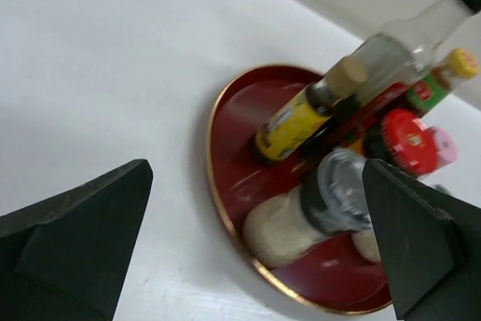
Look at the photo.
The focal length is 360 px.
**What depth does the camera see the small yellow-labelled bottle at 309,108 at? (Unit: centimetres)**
It's 33 cm away.

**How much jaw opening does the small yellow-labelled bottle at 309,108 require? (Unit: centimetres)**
My estimate is 4 cm.

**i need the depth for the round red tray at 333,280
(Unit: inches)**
The round red tray at 333,280 sits about 15 in away.

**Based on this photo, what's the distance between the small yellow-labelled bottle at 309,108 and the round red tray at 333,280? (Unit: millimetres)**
Close to 181 mm.

